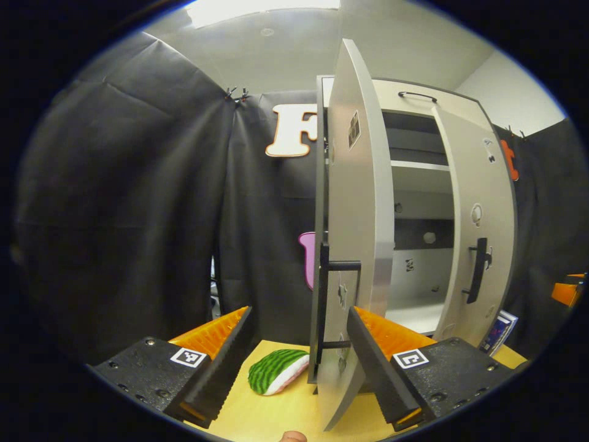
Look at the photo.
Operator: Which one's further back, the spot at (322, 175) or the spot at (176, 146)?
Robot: spot at (176, 146)
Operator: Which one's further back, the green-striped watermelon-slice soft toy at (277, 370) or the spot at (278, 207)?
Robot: spot at (278, 207)
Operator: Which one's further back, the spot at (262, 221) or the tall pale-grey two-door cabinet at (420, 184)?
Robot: spot at (262, 221)
